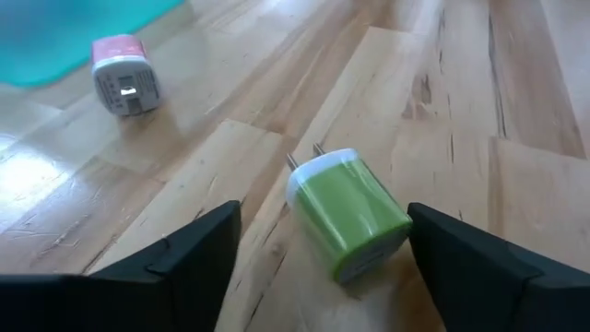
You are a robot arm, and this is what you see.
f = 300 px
Measured at the fingertips, my distance to the green-and-white charger plug seen at (349, 224) is 1 in.
Measured sideways from the fingers, the position of the pink-topped charger seen at (124, 76) is 4 in left.
Ignoring sideways offset, the pink-topped charger seen at (124, 76) is ahead of the fingertips along the approach axis by 2 in.
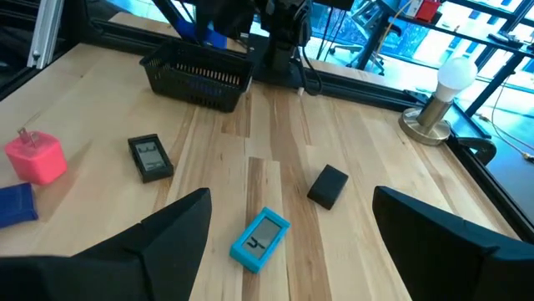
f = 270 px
Measured at the fingertips, my distance to the black block seen at (328, 186) is 10 in.
